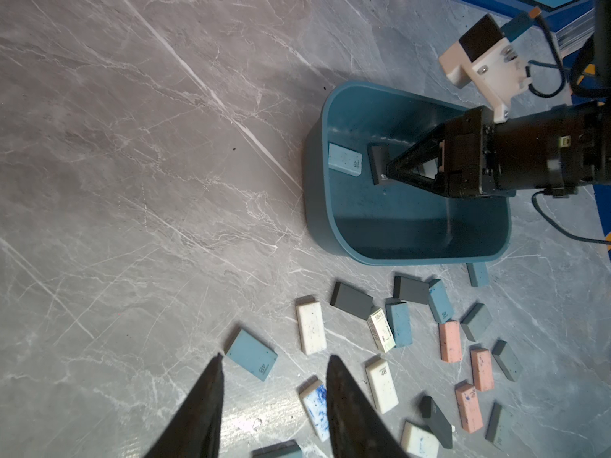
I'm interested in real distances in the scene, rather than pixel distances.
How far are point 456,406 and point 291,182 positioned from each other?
32.9cm

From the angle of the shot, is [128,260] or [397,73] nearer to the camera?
[128,260]

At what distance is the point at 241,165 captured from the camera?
25.7cm

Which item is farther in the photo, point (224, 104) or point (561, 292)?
point (561, 292)

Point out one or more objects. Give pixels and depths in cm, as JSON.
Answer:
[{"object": "grey eraser", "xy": [377, 164], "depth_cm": 31.8}, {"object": "blue eraser", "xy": [251, 355], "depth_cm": 23.0}]

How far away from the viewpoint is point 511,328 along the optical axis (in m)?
0.408

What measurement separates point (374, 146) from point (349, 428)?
29.6cm

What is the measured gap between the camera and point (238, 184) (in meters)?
0.253

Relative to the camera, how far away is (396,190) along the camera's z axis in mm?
338

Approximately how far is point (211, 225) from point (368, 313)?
18.8cm

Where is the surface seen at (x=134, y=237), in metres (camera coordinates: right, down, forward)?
(-0.148, 0.007, 0.206)

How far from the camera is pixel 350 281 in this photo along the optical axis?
0.973 feet

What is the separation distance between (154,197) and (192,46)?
0.153 m

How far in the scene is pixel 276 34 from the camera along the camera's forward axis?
0.966 feet

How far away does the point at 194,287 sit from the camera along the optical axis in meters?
0.223

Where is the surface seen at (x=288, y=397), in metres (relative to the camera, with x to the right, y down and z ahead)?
(-0.018, 0.153, 0.250)

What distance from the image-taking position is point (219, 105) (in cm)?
25.4

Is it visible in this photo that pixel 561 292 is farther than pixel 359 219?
Yes
